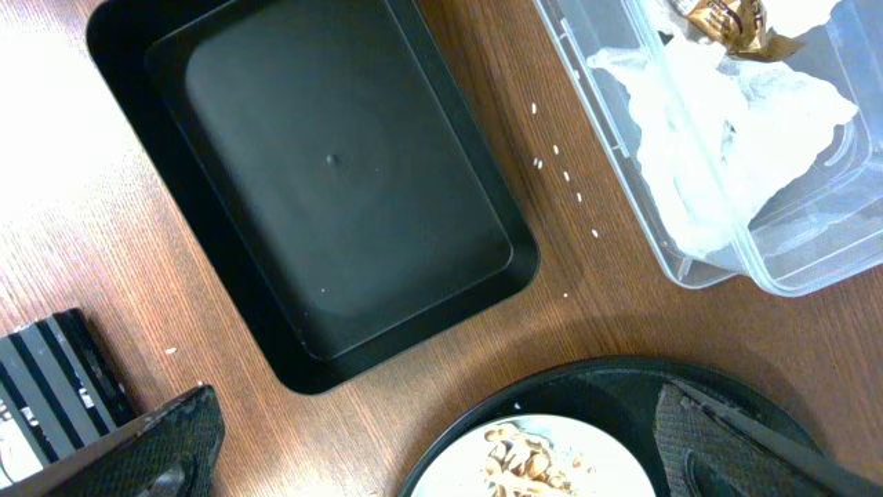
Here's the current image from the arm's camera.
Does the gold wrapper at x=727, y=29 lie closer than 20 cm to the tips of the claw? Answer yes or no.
no
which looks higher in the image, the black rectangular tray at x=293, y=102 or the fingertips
the black rectangular tray at x=293, y=102
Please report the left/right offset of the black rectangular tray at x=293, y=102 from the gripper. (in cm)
left by 10.3
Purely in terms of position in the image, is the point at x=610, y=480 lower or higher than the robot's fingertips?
lower
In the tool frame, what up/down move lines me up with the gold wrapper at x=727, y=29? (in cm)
up by 7.4
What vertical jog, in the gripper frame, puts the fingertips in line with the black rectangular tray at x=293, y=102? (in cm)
up by 2.8
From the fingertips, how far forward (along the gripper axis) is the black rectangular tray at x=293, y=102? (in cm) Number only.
25.1
